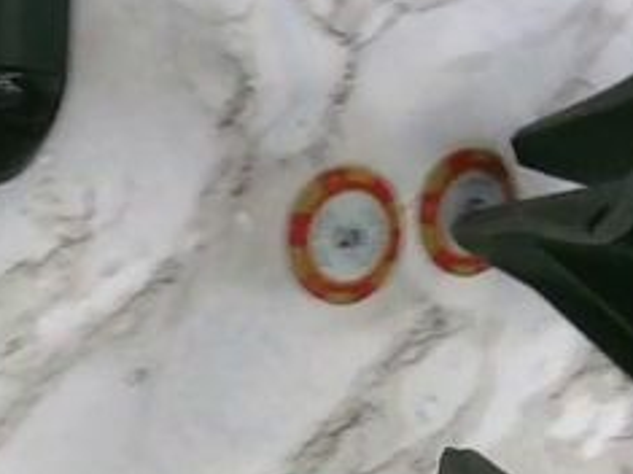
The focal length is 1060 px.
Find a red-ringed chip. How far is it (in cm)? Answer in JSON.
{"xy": [346, 235], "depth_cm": 30.5}
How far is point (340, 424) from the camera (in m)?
0.32
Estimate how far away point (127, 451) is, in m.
0.28
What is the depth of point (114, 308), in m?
0.27
